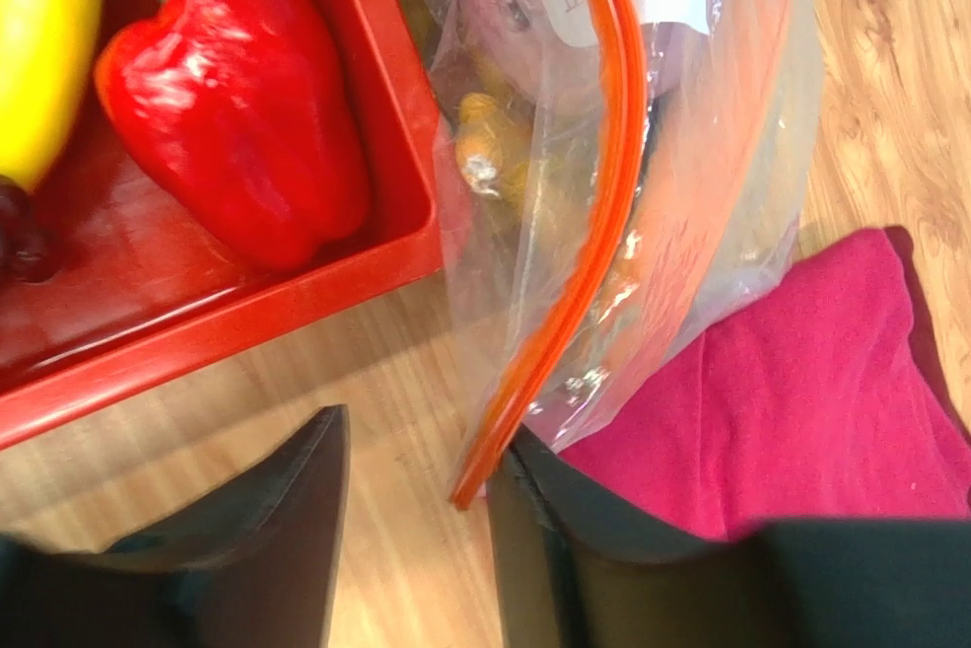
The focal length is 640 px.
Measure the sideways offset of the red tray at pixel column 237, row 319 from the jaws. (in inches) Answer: Left by 1.9 inches
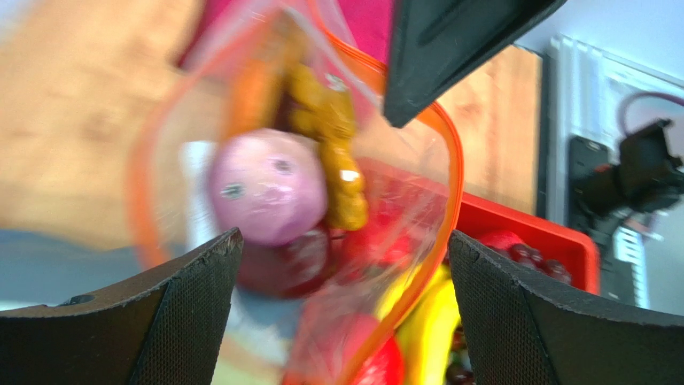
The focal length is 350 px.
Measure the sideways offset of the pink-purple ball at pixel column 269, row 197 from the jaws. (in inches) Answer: Left by 1.8 inches
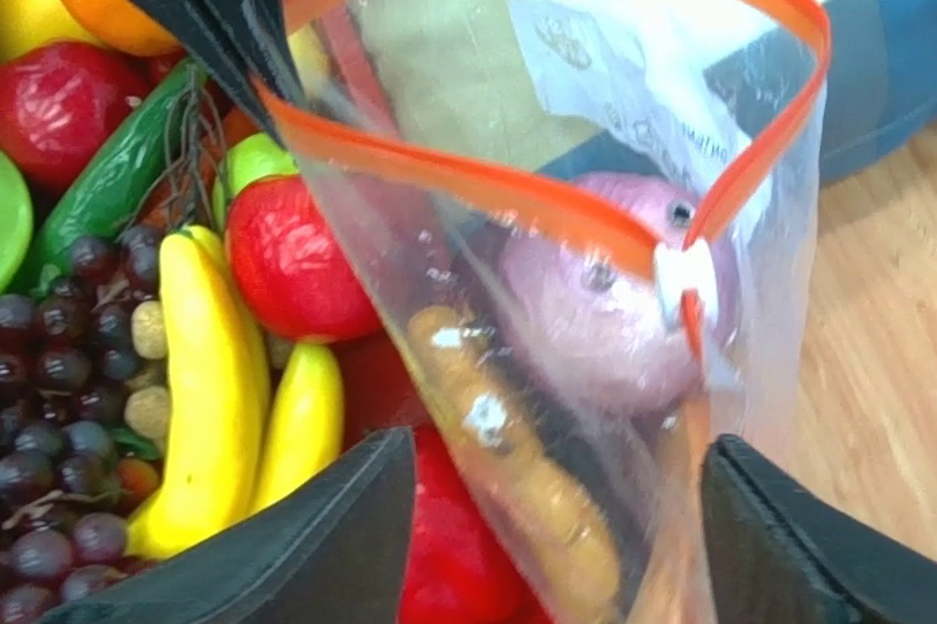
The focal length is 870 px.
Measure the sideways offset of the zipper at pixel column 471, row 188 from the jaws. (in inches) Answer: Left by 0.7 inches
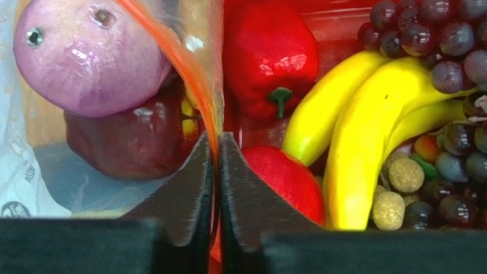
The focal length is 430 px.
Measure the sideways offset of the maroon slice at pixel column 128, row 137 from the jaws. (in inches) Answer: Left by 1.9 inches
